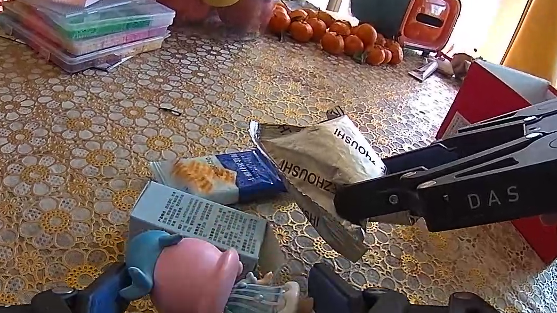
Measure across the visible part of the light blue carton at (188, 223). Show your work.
Actual span ≈ 7.1 cm
Edges: (132, 209), (264, 242)
Span in the image = √((264 − 132)² + (242 − 209)²) = 136 px
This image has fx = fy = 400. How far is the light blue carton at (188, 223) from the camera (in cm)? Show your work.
Distance = focal length × actual span ÷ span in the image = 400 × 7.1 ÷ 136 = 20.9 cm
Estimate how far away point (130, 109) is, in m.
0.333
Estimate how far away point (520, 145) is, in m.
0.133
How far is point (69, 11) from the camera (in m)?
0.348
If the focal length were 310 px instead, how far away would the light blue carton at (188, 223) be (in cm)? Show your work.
Distance = focal length × actual span ÷ span in the image = 310 × 7.1 ÷ 136 = 16.2 cm
